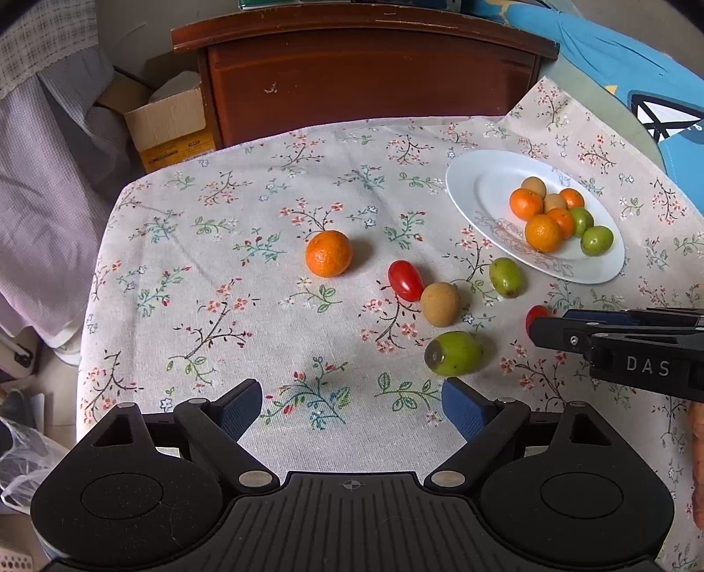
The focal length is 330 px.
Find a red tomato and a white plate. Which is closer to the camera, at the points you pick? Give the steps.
Red tomato: at (405, 280), depth ≈ 21.7 cm
White plate: at (466, 193), depth ≈ 28.6 cm
Compare the depths: 21.7 < 28.6
Answer: red tomato
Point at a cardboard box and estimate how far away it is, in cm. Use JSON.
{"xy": [169, 128], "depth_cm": 38.7}
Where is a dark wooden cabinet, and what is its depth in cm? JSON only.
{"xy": [364, 74], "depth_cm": 31.6}
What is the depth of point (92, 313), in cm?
20.6
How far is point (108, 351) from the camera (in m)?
0.187
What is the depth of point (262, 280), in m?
0.233
